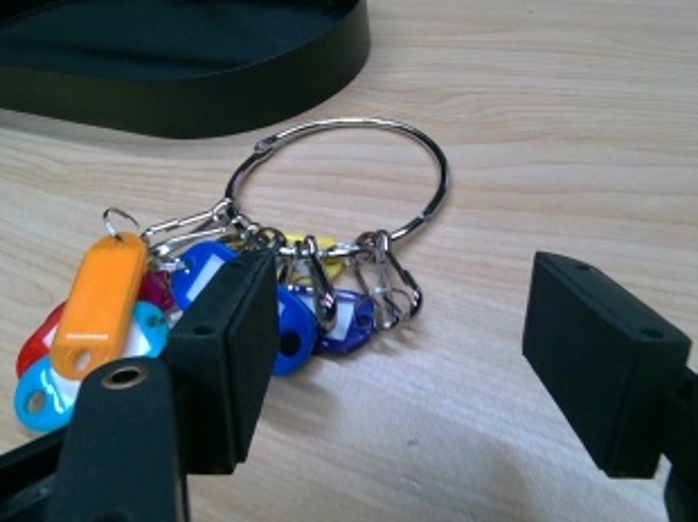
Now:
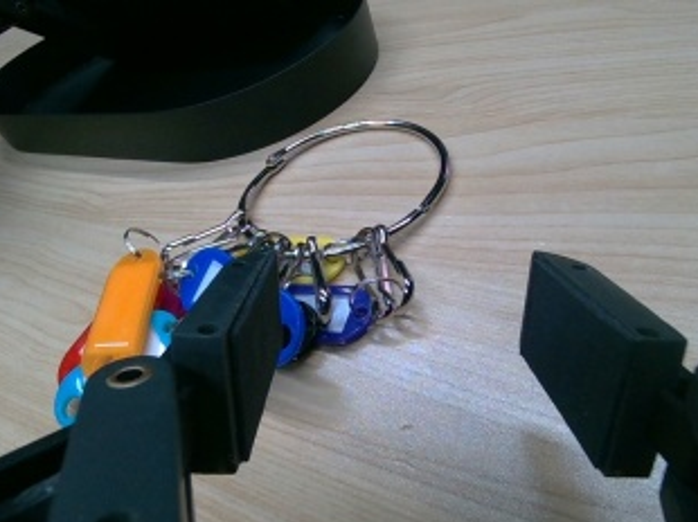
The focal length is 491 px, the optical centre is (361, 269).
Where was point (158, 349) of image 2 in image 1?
[141, 344]
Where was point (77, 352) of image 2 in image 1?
[42, 340]
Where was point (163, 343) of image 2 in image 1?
[146, 337]
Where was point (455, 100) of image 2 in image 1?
[452, 107]
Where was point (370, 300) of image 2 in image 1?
[374, 309]
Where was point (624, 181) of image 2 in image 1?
[618, 210]
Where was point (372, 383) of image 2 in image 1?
[375, 395]
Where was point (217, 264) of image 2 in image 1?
[216, 261]
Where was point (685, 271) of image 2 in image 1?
[676, 304]
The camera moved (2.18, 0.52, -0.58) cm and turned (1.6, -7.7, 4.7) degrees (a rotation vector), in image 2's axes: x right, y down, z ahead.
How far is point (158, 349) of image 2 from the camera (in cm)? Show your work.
In image 1: (141, 344)
Lens distortion: small
Without the rotation = (141, 344) rotated by (-1.6, 7.7, -4.7) degrees = (222, 369)
Parallax in x = 222 − 158 = 64 px
Pixels from centre = 222 − 361 = -139 px
Depth = (focal length × move right − pixels from centre × move ahead) / parallax = (491 × 2.18 − (-139) × (-0.58)) / 64 = (1070.38 − 80.62) / 64 = 989.76 / 64 = 15.5 cm
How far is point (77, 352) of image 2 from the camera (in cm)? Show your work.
In image 1: (42, 340)
Lens distortion: small
Without the rotation = (42, 340) rotated by (-1.6, 7.7, -4.7) degrees = (134, 370)
Parallax in x = 134 − 77 = 57 px
Pixels from centre = 134 − 361 = -227 px
Depth = (focal length × move right − pixels from centre × move ahead) / parallax = (491 × 2.18 − (-227) × (-0.58)) / 57 = (1070.38 − 131.66) / 57 = 938.72 / 57 = 16.5 cm
